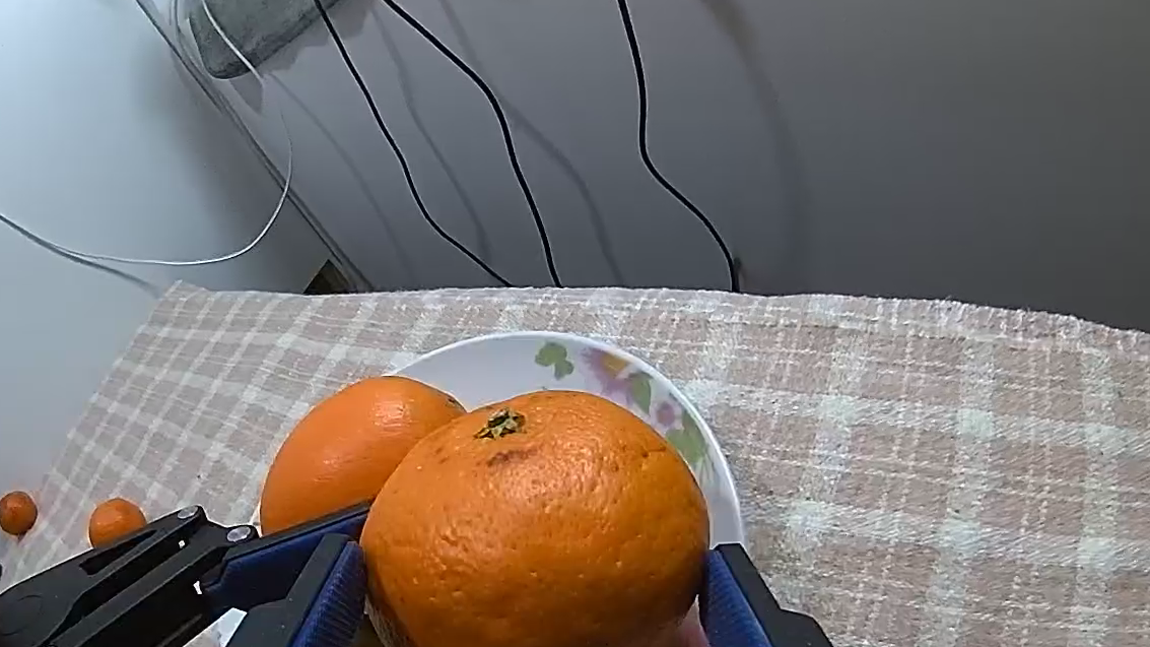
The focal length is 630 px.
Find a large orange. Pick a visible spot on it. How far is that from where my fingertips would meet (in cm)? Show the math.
Where the fingertips would meet: at (531, 564), depth ≈ 12.9 cm
Large orange: at (540, 530), depth ≈ 10.2 cm
Forward = object depth - fingertip depth = 10.2 - 12.9 = -2.7 cm
Right of the fingertips ≈ 0.1 cm
Down from the fingertips ≈ -1.4 cm
Distance = √(forward² + right² + down²) = √((-2.7)² + 0.1² + (-1.4)²) = 3.0 cm
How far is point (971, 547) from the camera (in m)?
0.14
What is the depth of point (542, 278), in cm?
57.0
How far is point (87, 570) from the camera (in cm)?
13.8
